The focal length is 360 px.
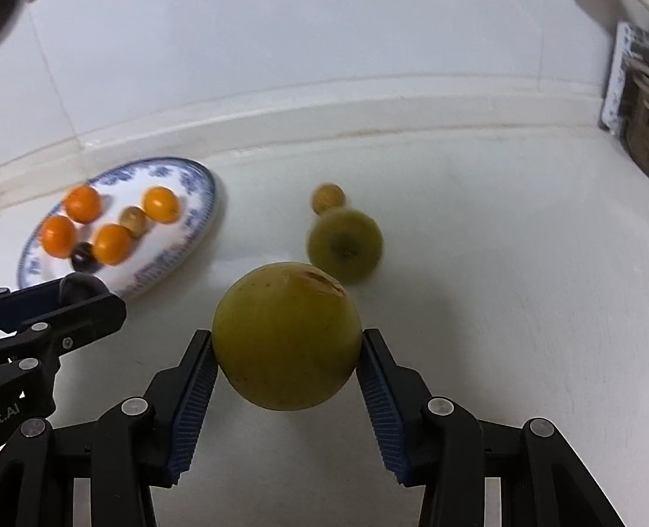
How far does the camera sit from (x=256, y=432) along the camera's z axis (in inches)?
6.80

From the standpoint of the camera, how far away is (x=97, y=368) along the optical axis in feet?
0.653

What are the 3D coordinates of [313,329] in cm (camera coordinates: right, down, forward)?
(-0.3, 1.8, 9.7)

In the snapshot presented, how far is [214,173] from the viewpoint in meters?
0.349

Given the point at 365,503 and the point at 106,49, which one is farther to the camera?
the point at 106,49

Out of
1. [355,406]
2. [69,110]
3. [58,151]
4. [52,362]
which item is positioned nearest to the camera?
[52,362]

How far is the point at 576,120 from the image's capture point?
37.5 cm

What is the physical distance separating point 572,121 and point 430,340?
0.400 m

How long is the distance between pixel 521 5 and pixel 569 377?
0.376 metres

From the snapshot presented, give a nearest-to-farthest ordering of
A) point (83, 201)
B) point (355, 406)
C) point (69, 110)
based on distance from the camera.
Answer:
point (355, 406)
point (83, 201)
point (69, 110)

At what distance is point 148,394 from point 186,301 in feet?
0.543

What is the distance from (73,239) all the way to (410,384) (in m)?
0.311

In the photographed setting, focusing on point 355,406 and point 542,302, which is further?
point 542,302

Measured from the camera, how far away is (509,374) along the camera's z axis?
0.182 m

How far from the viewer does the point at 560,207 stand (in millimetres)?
274

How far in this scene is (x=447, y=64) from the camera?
1.106 feet

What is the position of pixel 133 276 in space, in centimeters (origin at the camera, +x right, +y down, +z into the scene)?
(-14.3, 1.1, 24.4)

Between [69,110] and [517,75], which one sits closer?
[69,110]

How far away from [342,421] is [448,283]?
115mm

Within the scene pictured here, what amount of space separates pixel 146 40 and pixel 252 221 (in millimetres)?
223

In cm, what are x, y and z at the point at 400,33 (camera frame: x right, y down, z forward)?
(8.5, -23.3, 30.9)

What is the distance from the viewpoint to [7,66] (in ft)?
0.808

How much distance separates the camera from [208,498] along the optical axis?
5.76 inches
